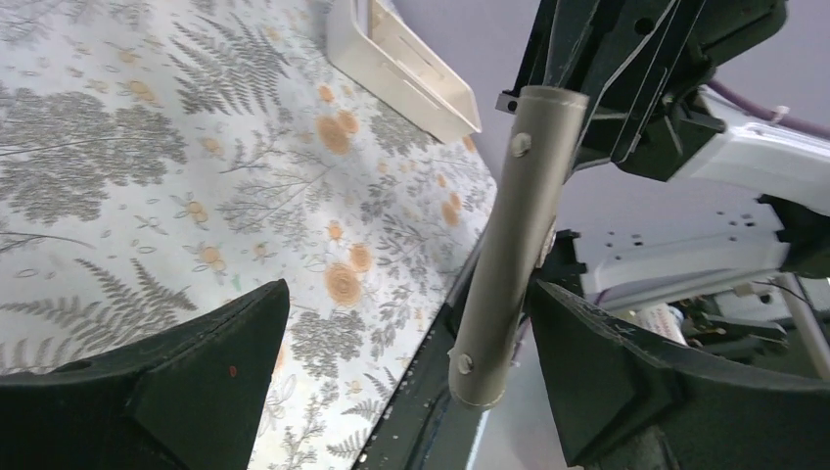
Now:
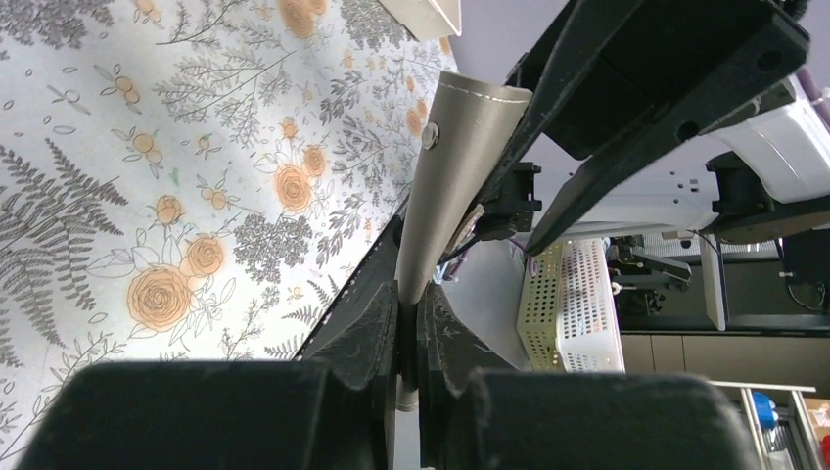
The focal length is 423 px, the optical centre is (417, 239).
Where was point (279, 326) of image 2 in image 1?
[340, 423]
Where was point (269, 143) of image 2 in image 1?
[318, 245]
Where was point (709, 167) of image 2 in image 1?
[760, 200]
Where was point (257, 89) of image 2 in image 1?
[304, 200]
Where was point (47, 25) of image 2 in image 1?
[139, 170]
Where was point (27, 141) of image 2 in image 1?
[118, 262]
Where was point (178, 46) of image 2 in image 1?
[237, 172]
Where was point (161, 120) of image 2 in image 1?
[224, 234]
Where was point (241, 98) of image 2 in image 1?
[291, 209]
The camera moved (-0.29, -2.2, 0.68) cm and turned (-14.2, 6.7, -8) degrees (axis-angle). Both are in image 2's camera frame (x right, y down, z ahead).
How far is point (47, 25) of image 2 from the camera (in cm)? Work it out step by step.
Match in image 1: (139, 170)
Lens distortion: small
With the camera's turn undone = (139, 170) rotated by (14.2, -6.7, 8) degrees = (53, -8)
Parallax in y = -8 − 25 = -33 px
Pixels from centre = -8 − 239 = -247 px
Depth = (focal length × move down − pixels from centre × move ahead) / parallax = (423 × (-2.2) − (-247) × 0.68) / (-33) = (-930.6 − (-167.96)) / (-33) = -762.64 / (-33) = 23.1 cm
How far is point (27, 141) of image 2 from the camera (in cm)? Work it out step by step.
Match in image 1: (118, 262)
Lens distortion: small
With the camera's turn undone = (118, 262) rotated by (14.2, -6.7, 8) degrees = (33, 101)
Parallax in y = 101 − 141 = -40 px
Pixels from centre = 101 − 239 = -138 px
Depth = (focal length × move down − pixels from centre × move ahead) / parallax = (423 × (-2.2) − (-138) × 0.68) / (-40) = (-930.6 − (-93.84)) / (-40) = -836.76 / (-40) = 20.9 cm
